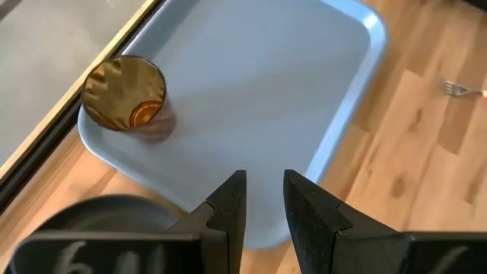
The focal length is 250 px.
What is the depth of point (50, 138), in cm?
34.4
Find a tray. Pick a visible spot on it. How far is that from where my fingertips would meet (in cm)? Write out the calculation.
Where the fingertips would meet: pixel (268, 182), depth ≈ 11.0 cm
Tray: pixel (251, 84), depth ≈ 40.2 cm
Ahead = object depth − fingertip depth = 40.2 − 11.0 = 29.2 cm
Right of the fingertips ≈ 0.0 cm
Down from the fingertips ≈ -10.7 cm
Distance = √(ahead² + right² + down²) = √(29.2² + 0.0² + (-10.7)²) = 31.1 cm
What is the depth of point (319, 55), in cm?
42.4
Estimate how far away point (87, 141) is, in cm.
34.0
